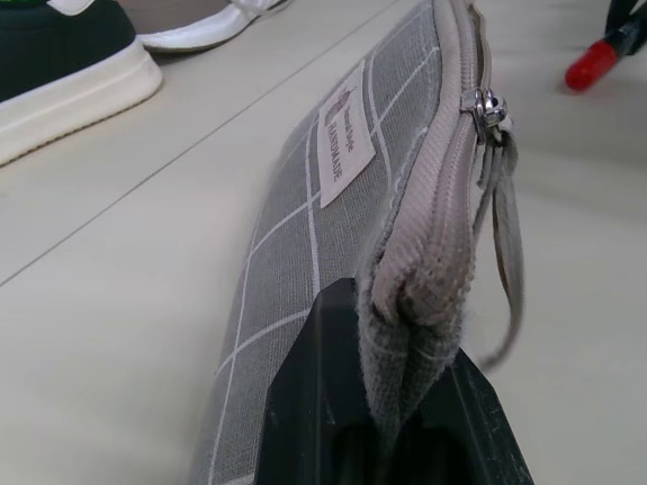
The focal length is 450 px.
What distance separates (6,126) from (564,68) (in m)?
0.38

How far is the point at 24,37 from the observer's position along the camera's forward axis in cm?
31.0

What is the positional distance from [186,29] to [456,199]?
42.9cm

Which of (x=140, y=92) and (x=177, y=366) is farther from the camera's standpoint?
(x=140, y=92)

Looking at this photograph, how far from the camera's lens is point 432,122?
0.296 feet

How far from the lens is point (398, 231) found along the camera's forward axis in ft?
0.21

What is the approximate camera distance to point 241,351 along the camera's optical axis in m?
0.13

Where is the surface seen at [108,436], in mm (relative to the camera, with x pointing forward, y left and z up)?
(147, 72, -65)

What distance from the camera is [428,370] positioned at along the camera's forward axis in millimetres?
61

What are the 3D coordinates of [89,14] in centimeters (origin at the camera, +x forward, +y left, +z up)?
(33.0, 17.3, 16.9)

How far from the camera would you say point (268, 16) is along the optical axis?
50.1 centimetres

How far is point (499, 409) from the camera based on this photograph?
0.06 meters

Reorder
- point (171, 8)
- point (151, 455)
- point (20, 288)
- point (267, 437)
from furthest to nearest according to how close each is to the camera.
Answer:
point (171, 8) > point (20, 288) > point (151, 455) > point (267, 437)

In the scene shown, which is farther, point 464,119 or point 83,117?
point 83,117

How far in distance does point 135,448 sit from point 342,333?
0.11 meters

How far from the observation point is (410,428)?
0.198 feet

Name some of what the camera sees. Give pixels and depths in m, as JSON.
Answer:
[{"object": "zipper", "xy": [487, 110], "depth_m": 0.093}]

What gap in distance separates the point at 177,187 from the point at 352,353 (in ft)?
0.72
